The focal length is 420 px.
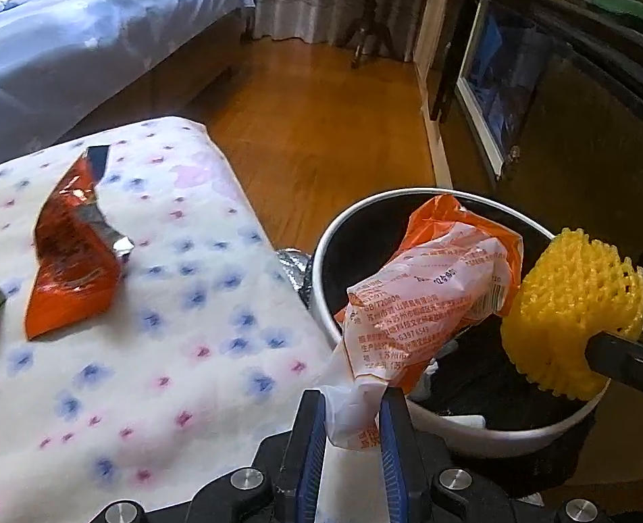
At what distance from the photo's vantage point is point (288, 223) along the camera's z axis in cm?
100.7

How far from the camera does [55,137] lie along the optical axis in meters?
0.646

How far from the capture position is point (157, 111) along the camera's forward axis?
3.601 ft

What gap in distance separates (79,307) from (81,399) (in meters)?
0.045

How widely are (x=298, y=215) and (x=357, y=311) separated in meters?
0.932

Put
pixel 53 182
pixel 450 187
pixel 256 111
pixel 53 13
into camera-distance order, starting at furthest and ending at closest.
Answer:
pixel 256 111
pixel 450 187
pixel 53 13
pixel 53 182

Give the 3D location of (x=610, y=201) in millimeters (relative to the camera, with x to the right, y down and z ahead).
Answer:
(270, -63, 323)

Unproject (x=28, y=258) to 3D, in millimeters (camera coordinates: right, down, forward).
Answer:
(-165, -5, 193)

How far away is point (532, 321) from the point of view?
15.1 centimetres

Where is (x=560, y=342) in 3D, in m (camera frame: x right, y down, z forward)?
(0.097, 0.032, 0.148)

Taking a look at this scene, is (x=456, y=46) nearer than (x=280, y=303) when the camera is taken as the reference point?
No

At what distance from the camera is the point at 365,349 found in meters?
0.111

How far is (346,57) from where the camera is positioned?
209.5 cm

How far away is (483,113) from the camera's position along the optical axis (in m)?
0.875

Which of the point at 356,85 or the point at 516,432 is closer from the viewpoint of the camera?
the point at 516,432

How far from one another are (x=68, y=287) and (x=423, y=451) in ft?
0.552

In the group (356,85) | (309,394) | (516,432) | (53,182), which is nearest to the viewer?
(309,394)

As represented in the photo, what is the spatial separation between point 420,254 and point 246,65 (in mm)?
1974

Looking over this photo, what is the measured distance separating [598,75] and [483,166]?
0.425 m

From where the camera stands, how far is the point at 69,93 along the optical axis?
647 millimetres

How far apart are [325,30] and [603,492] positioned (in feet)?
8.187

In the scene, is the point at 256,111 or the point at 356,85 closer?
the point at 256,111

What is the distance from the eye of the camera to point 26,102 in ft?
1.750
